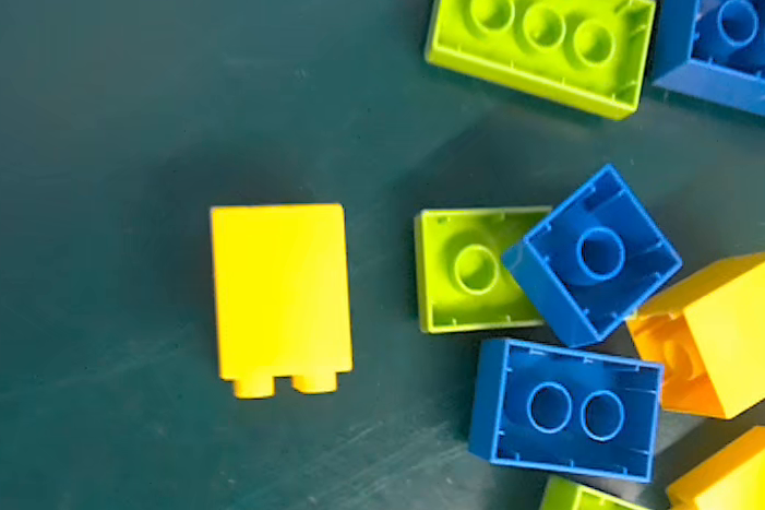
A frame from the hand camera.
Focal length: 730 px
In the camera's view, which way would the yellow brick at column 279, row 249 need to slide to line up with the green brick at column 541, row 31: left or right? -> right
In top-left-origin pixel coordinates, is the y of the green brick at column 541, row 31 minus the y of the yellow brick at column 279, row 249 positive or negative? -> negative
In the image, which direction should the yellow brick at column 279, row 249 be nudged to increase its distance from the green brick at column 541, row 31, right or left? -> left
